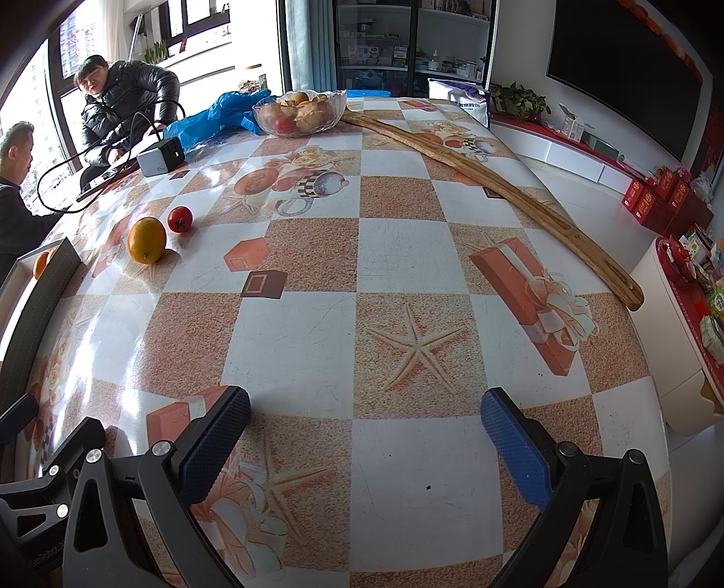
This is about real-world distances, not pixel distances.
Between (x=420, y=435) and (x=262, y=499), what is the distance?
7.0 cm

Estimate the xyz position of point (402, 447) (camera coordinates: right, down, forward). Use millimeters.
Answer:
(15, 55, 102)

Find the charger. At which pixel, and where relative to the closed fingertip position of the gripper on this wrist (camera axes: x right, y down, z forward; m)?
(161, 157), offset (-0.264, -0.232, 0.119)

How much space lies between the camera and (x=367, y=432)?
10.6 cm

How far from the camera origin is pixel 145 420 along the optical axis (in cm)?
10.0

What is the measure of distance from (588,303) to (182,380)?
0.245 m

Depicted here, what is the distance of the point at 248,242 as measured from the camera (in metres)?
0.173

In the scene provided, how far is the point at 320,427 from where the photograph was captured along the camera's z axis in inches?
4.20

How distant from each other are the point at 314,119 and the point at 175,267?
0.234 m

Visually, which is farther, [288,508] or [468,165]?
[468,165]

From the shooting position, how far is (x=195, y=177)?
0.246m

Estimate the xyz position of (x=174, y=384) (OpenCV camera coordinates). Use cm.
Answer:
(-9.6, 3.8, 11.3)

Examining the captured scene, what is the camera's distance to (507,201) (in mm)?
207

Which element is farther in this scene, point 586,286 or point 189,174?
point 189,174

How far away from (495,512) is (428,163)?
279mm

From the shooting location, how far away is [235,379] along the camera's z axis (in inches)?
4.63

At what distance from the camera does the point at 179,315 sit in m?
0.138

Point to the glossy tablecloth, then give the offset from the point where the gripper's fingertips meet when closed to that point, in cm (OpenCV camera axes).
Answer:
[212, 172], offset (-17.0, -18.8, 11.9)
